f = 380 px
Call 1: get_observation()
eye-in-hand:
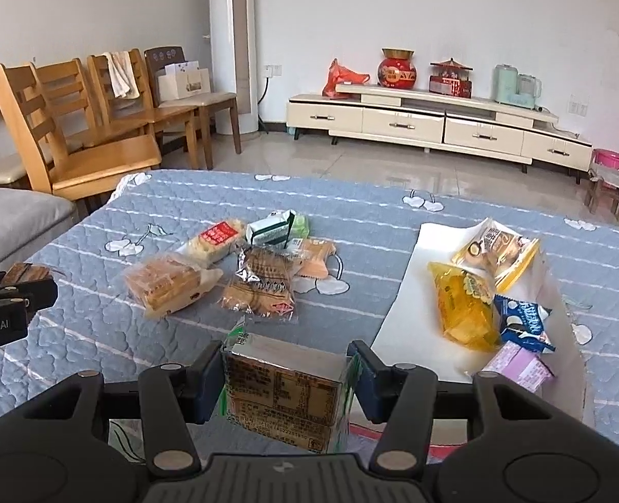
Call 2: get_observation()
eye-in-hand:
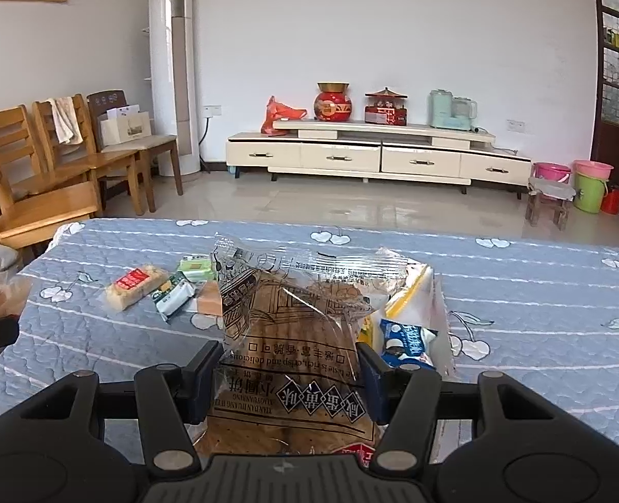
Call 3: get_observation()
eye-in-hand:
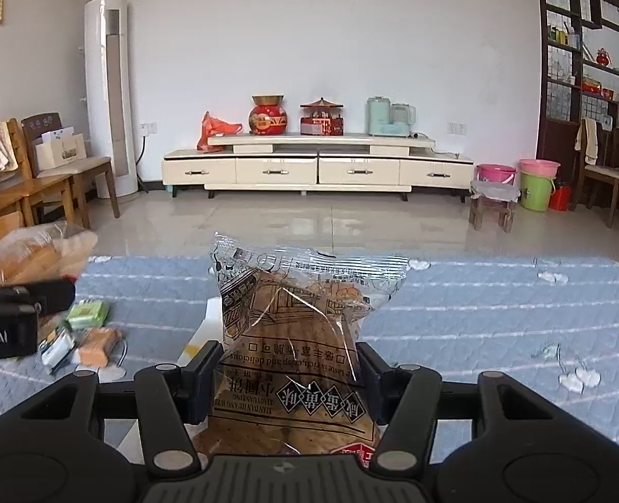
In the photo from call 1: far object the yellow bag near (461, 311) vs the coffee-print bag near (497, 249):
coffee-print bag
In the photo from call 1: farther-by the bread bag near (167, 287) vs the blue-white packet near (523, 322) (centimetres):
5.0
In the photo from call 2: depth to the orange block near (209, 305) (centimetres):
41.7
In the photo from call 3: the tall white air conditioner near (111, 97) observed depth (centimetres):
219.5
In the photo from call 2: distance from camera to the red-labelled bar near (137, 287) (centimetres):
44.3
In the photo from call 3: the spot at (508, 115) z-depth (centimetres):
240.7
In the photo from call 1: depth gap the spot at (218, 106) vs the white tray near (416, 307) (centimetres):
171.5
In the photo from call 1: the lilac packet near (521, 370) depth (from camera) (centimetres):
23.4
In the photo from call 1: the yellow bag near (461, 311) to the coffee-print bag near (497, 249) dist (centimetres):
10.4
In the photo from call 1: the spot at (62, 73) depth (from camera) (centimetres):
137.1
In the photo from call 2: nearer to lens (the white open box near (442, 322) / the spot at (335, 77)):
white open box near (442, 322)
